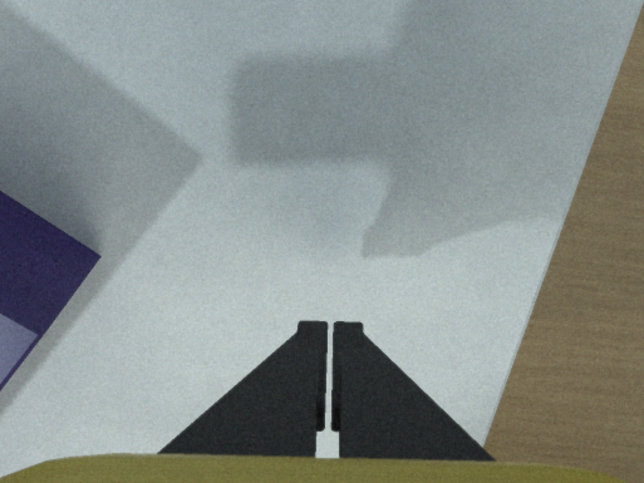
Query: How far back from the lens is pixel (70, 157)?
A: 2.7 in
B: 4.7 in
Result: B
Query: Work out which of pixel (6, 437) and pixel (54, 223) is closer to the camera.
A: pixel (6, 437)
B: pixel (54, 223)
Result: B
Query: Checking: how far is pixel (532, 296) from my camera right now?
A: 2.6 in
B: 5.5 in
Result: B
